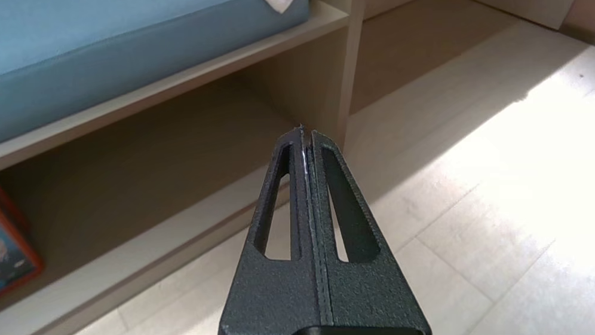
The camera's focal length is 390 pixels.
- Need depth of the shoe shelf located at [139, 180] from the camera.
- 87.0 centimetres
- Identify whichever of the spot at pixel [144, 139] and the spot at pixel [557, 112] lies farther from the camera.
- the spot at pixel [557, 112]
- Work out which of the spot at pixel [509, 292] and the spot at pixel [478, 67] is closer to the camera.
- the spot at pixel [509, 292]
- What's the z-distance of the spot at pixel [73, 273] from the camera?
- 70.9 centimetres
